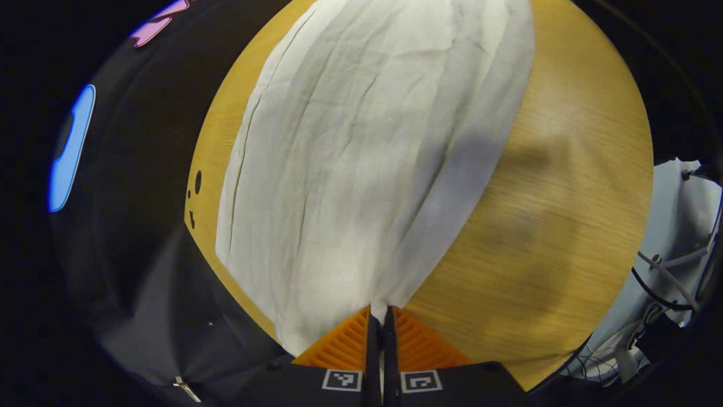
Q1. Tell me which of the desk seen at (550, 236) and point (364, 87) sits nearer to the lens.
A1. It looks like the desk seen at (550, 236) is nearer.

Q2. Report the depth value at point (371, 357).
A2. Depth: 8.3 centimeters.

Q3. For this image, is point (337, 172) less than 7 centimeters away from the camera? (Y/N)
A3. N

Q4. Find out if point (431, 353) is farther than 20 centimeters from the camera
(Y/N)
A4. N

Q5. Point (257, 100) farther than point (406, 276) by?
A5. Close to 11.7 centimeters.

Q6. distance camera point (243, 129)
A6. About 26.5 centimeters.

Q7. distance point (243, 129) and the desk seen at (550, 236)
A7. Roughly 34.4 centimeters in a straight line.

